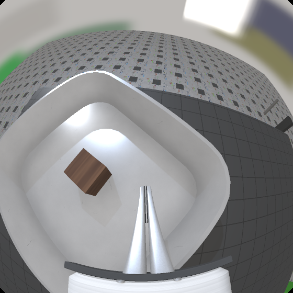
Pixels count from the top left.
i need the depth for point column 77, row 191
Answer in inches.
about 7 inches
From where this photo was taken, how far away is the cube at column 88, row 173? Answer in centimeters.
about 15 centimeters
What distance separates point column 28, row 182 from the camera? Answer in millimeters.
about 166 millimeters
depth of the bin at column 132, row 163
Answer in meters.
about 0.21 meters
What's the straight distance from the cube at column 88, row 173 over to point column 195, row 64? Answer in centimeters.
about 248 centimeters
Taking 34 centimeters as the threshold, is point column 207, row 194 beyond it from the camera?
no
